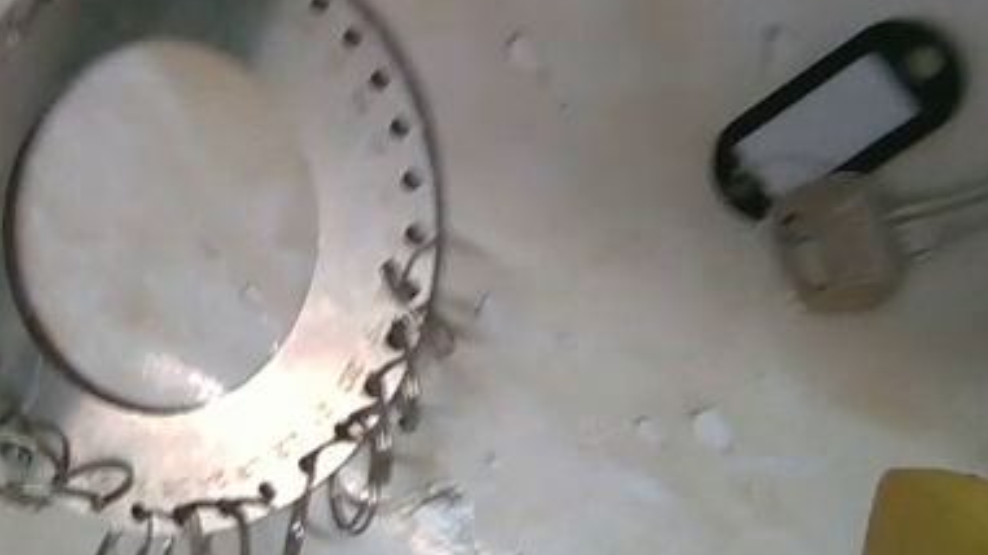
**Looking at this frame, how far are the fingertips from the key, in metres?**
roughly 0.123 metres

